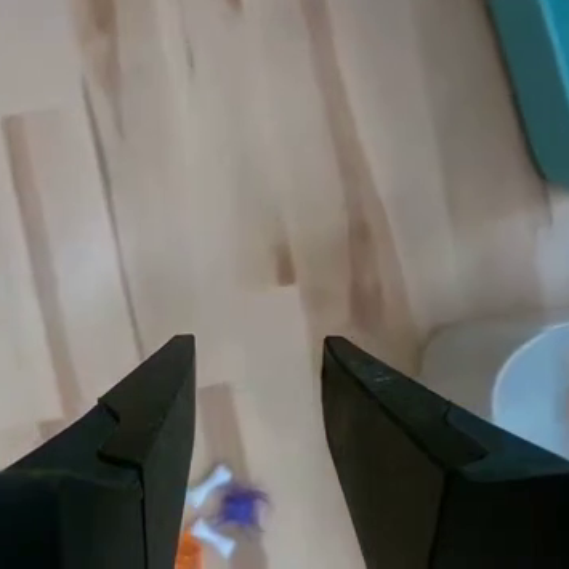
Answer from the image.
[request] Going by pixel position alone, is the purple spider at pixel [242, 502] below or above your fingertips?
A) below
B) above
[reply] A
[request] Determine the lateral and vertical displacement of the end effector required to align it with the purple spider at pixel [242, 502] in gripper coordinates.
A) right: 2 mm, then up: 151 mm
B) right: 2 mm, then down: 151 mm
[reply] B
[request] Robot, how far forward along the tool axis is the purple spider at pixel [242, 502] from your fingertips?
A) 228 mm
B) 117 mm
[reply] B
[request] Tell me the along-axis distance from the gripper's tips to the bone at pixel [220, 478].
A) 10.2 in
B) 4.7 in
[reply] B
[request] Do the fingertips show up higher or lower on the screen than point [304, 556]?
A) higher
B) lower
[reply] A
